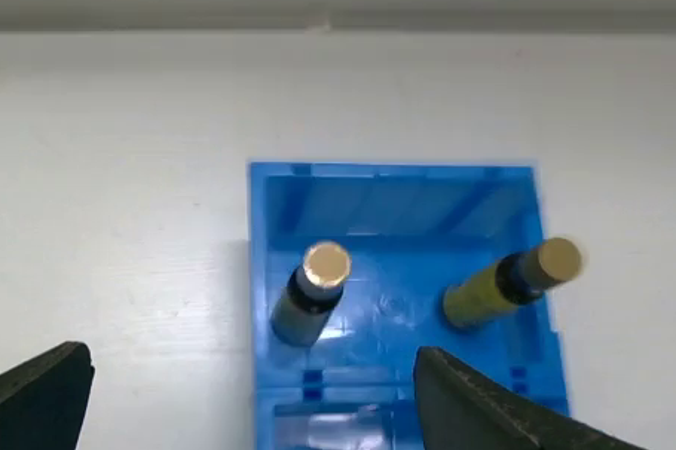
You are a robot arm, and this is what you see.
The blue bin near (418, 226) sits 487 mm from the camera.
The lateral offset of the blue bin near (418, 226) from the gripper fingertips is 127 mm right.
